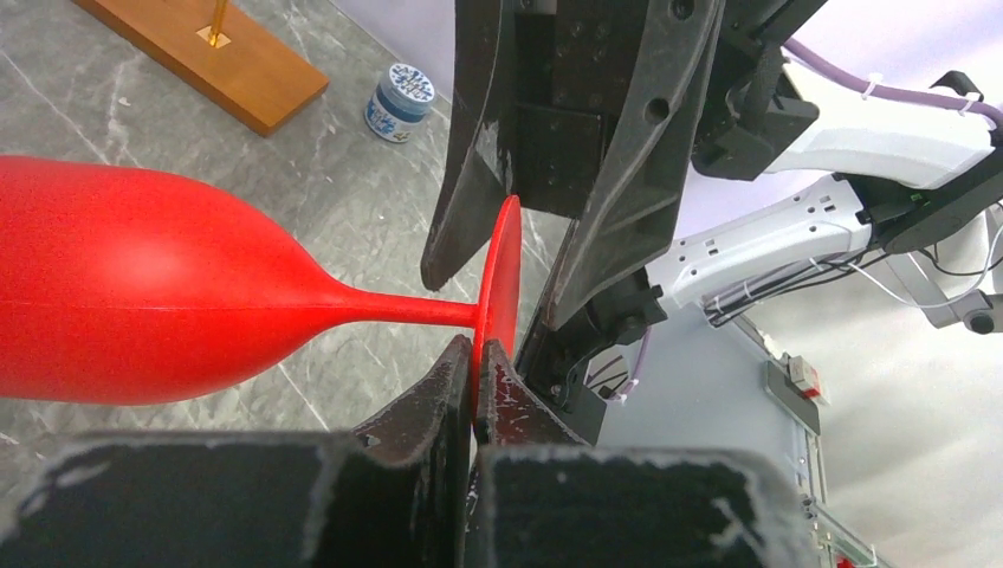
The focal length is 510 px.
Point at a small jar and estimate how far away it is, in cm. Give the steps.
Location: (402, 99)
Edges: (380, 135), (419, 71)
Size in the image = √((419 − 380)² + (135 − 71)²) = 75 px
Actual size ≈ 8.8 cm
Distance from the camera = focal length × actual size ÷ size in the image = 510 × 8.8 ÷ 75 = 59.8 cm
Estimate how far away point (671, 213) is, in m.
0.208
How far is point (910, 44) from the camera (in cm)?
58.8
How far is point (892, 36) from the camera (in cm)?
58.8
